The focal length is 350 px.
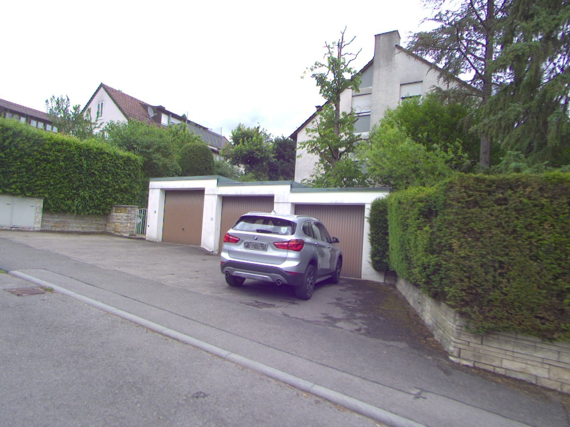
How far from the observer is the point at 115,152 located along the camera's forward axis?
16048 mm

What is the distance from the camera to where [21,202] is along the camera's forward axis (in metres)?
12.8

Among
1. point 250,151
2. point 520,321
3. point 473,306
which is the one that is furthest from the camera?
point 250,151

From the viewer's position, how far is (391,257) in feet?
29.5

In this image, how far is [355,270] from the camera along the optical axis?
10.5 metres

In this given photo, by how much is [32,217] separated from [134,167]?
495cm

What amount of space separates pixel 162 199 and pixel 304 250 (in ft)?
32.6

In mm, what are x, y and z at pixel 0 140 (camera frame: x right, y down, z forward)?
(-9764, -2429, 12027)

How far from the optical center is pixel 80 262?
27.1 ft

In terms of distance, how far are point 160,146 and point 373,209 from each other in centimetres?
1340

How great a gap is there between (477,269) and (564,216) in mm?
1002

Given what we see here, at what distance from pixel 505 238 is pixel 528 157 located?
3.02 m

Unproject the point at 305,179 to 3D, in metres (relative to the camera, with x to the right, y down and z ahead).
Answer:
(1.38, -2.22, 23.76)

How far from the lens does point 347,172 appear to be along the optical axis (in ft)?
57.2

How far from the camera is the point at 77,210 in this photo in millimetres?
14637

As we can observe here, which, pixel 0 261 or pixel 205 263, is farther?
pixel 205 263

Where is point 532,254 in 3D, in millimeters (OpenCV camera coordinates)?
(2722, 442, 3892)

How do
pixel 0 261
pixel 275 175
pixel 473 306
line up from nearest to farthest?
1. pixel 473 306
2. pixel 0 261
3. pixel 275 175

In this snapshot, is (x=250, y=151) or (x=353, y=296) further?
(x=250, y=151)

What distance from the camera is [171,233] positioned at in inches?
569

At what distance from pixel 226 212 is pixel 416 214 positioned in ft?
28.2

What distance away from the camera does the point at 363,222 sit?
10.6 meters

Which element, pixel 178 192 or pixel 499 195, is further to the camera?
pixel 178 192
